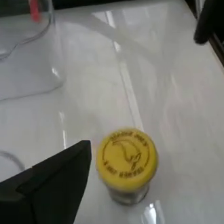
Q1. Report the point-to-point distance between the jar located at (127, 159) and the surface at (159, 89). I need it in inches. Reply in plain English.
A1. Measured point to point, the jar located at (127, 159) and the surface at (159, 89) are 7.3 inches apart.

Q2. Estimate the camera's range to the jar located at (127, 159). I need it in inches. Reply in plain English.
A2. Measured from the camera, the jar located at (127, 159) is 6.6 inches away.

Q3. From where this photo was taken, how far away is the surface at (131, 89) (inches)? Reply in plain English.
A3. The distance from the camera to the surface at (131, 89) is 13.0 inches.

